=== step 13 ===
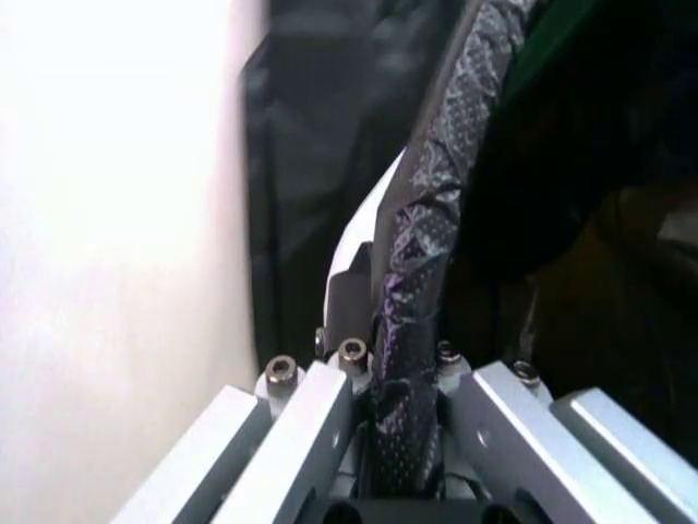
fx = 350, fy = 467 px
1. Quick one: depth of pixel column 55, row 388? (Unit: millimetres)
approximately 304 mm
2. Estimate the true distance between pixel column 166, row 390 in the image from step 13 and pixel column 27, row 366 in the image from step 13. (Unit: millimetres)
approximately 110 mm
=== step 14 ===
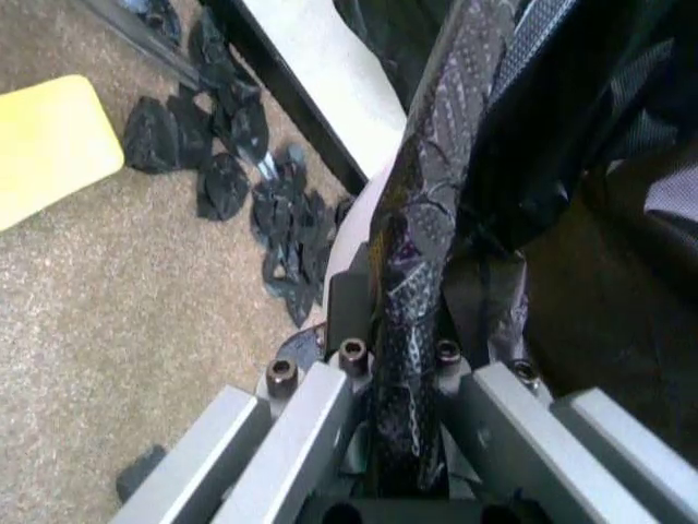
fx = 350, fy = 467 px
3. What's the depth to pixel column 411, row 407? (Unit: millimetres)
approximately 81 mm
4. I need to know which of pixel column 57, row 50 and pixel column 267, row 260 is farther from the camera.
pixel column 267, row 260
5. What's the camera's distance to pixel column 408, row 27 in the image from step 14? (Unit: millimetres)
approximately 317 mm
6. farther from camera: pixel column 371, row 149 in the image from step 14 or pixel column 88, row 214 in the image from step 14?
pixel column 371, row 149 in the image from step 14
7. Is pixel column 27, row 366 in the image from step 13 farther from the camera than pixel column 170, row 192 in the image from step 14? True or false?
false
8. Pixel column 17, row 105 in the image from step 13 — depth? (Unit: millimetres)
approximately 243 mm
